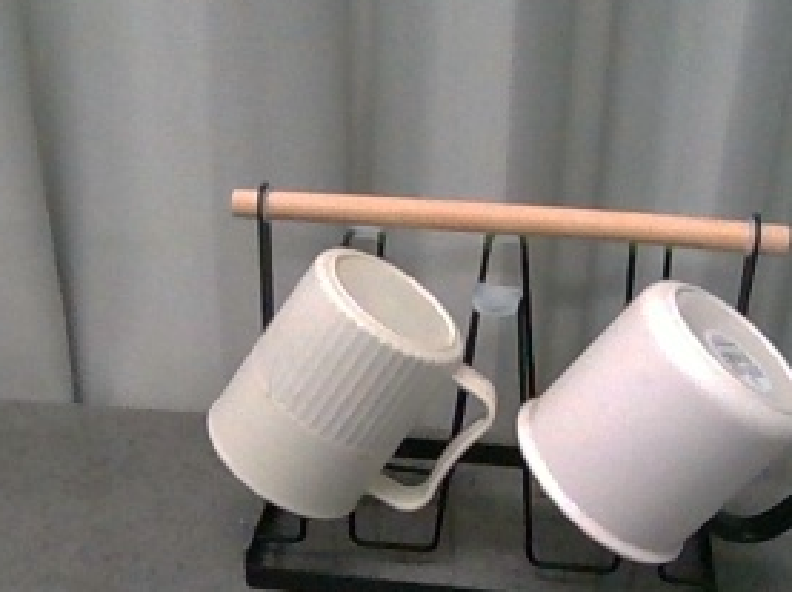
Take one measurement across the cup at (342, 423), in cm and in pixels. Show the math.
Physical size ≈ 11.6 cm
Edge pixels: (282, 508), (434, 297)
Size in the image = √((434 − 282)² + (508 − 297)²) = 260 px
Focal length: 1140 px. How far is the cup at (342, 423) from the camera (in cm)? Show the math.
Distance from the camera = focal length × physical size ÷ size in the image = 1140 × 11.6 ÷ 260 = 50.9 cm
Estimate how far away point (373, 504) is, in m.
0.607
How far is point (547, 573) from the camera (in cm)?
56.3
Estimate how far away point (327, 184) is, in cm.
63.1
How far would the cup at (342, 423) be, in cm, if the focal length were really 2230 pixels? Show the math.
Distance from the camera = focal length × physical size ÷ size in the image = 2230 × 11.6 ÷ 260 = 99.5 cm
